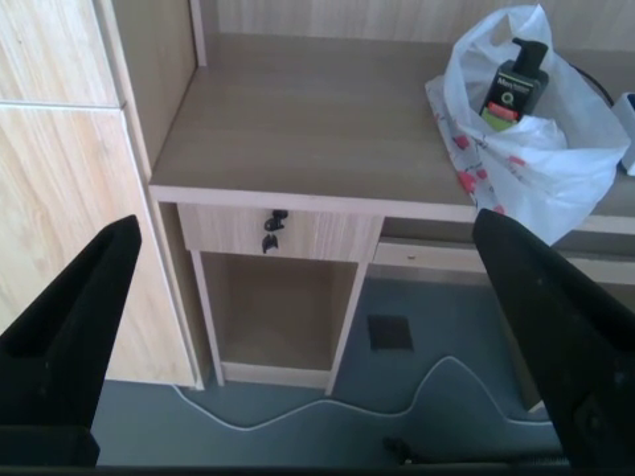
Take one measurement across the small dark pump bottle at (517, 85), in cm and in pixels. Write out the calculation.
Real size ≈ 6.4 cm
Endpoints: (496, 74), (538, 96)
Size in the image = sqrt((538 - 496)^2 + (96 - 74)^2) = 47 px
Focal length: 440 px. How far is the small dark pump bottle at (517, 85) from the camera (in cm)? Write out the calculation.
Distance from the camera = focal length * real size / size in the image = 440 * 6.4 / 47 = 59.9 cm
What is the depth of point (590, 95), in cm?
61.1
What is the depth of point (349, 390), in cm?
107.6
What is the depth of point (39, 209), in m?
0.602
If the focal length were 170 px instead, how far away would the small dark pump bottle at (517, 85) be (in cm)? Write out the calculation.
Distance from the camera = focal length * real size / size in the image = 170 * 6.4 / 47 = 23.1 cm
